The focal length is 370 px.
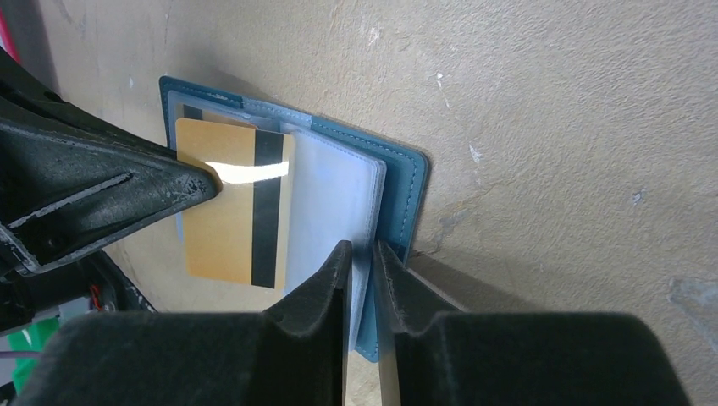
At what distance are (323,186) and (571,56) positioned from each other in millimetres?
97

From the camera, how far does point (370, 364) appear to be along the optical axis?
0.595ft

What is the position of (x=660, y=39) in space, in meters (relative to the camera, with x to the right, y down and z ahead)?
(0.069, -0.040, 0.085)

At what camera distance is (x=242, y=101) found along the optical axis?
0.184 m

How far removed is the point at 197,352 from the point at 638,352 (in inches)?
1.52

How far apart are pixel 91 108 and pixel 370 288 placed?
12.83 inches

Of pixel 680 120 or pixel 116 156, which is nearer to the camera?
pixel 680 120

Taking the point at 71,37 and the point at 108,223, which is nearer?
the point at 108,223

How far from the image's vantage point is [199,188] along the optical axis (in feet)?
0.545

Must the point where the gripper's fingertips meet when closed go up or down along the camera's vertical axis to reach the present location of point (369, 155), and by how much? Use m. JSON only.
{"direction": "up", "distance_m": 0.036}

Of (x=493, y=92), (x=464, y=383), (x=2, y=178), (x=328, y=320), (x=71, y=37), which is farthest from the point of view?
(x=71, y=37)

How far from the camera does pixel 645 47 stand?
0.087 meters

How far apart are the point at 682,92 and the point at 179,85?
221 millimetres

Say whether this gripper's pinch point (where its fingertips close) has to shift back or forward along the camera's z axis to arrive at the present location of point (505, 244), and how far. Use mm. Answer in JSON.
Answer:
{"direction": "back", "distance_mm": 28}

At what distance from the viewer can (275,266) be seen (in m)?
0.186

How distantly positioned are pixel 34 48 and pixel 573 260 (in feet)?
1.735

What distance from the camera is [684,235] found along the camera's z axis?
9.2 cm

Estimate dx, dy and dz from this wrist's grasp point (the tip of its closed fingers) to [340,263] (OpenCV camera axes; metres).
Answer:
(-0.006, 0.002, -0.034)

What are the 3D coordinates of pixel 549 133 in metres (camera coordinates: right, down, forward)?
(0.052, -0.022, 0.104)

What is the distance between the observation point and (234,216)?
0.585ft

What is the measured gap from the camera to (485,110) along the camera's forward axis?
11.4 centimetres

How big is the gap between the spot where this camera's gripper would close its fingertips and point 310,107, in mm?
64

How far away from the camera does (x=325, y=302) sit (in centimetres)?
8.4

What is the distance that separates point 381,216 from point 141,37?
210 mm

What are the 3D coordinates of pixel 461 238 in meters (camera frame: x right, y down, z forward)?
(0.034, 0.010, 0.131)

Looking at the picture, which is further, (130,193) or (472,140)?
(130,193)

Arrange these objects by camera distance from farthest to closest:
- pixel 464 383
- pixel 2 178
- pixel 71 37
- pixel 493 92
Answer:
pixel 71 37 → pixel 2 178 → pixel 493 92 → pixel 464 383
